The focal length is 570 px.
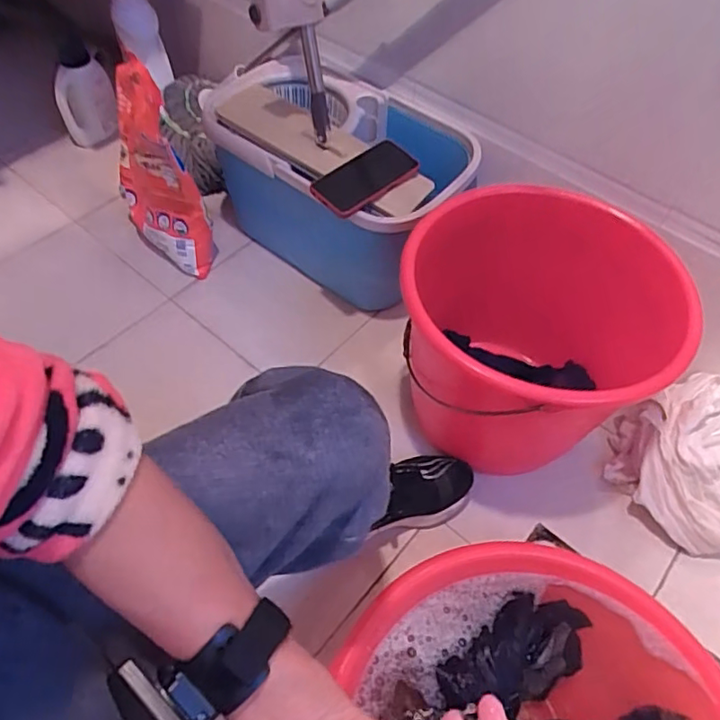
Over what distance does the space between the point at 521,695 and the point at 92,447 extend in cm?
59.3

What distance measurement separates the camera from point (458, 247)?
871 mm

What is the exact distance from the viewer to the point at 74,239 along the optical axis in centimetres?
117.0

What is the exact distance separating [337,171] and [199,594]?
70.2 cm

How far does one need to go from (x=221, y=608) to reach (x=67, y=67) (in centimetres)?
129.4

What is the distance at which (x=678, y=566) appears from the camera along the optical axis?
2.727ft

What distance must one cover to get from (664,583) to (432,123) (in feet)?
2.598

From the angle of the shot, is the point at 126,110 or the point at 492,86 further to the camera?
the point at 126,110

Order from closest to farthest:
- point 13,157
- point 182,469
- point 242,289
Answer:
point 182,469 → point 242,289 → point 13,157

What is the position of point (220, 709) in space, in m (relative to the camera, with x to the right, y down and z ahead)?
(-0.075, 0.187, 0.305)

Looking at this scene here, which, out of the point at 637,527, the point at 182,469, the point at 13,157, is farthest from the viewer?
the point at 13,157

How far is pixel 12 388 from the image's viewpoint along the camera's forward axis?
258 mm

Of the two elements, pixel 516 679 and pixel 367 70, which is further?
pixel 367 70

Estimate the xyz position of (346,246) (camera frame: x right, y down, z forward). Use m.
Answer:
(-0.021, -0.187, 0.939)

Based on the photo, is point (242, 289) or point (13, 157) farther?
point (13, 157)

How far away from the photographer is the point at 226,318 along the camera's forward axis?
3.426 ft

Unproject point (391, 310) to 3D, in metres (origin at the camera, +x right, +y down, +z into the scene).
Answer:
(0.060, -0.094, 1.079)

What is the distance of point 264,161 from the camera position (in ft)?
2.963

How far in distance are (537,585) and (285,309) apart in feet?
2.044

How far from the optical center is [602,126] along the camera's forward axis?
2.907 ft

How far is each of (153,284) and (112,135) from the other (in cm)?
41.4

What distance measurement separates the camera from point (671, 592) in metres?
0.809

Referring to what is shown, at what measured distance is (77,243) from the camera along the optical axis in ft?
3.840
